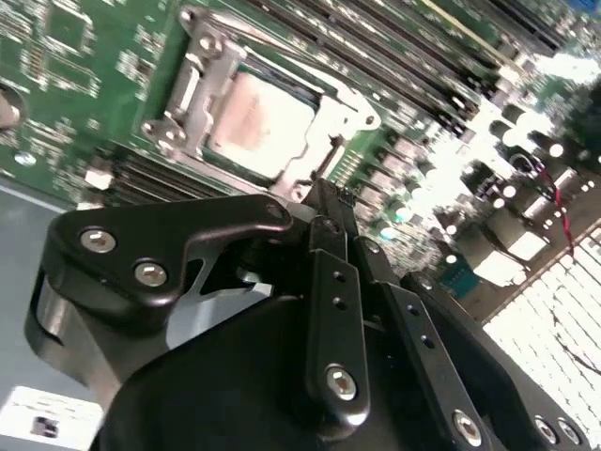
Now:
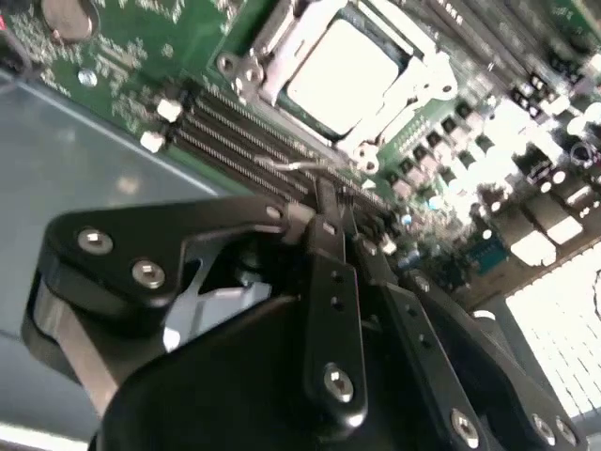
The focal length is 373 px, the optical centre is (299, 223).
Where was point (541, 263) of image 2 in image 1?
[512, 283]
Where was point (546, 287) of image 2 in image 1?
[519, 309]
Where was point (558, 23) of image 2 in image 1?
[459, 43]
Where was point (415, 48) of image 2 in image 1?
[326, 86]
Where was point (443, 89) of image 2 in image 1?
[366, 120]
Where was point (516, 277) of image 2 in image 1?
[491, 301]
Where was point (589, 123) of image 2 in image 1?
[532, 133]
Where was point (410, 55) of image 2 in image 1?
[321, 94]
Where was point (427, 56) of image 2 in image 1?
[341, 92]
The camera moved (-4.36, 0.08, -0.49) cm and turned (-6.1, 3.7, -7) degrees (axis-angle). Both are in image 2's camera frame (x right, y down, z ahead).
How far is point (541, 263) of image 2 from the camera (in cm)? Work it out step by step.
Match in image 1: (512, 283)
Lens distortion: small
With the camera's turn undone = (512, 283) rotated by (6.1, -3.7, 7) degrees = (472, 264)
Shift in x = 472 - 541 = -69 px
Pixels from centre = 472 - 299 = 173 px
Depth = (focal length · move right - pixels from centre · move ahead) / shift = (373 · (-4.36) - 173 · (-0.49)) / (-69) = (-1626.28 - (-84.77)) / (-69) = -1541.51 / (-69) = 22.3 cm
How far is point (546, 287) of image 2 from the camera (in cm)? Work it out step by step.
Match in image 1: (519, 309)
Lens distortion: small
With the camera's turn undone = (519, 309) rotated by (6.1, -3.7, 7) degrees = (475, 289)
Shift in x = 475 - 546 = -71 px
Pixels from centre = 475 - 299 = 176 px
Depth = (focal length · move right - pixels from centre · move ahead) / shift = (373 · (-4.36) - 176 · (-0.49)) / (-71) = (-1626.28 - (-86.24)) / (-71) = -1540.04 / (-71) = 21.7 cm
